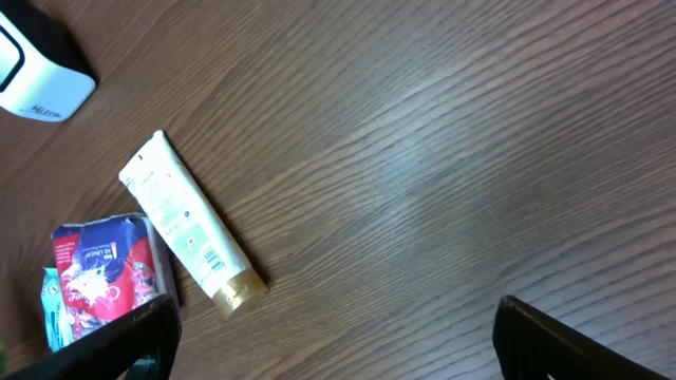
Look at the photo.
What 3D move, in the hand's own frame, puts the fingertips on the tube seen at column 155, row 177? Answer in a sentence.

It's 19.3 cm to the left, 7.0 cm down and 26.3 cm forward in the gripper's frame.

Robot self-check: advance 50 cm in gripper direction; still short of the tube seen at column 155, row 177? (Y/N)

N

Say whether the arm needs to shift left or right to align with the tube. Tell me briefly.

left

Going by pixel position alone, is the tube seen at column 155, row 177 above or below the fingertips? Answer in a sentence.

In the shot, the tube seen at column 155, row 177 is above the fingertips.

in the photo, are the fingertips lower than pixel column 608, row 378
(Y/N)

N.

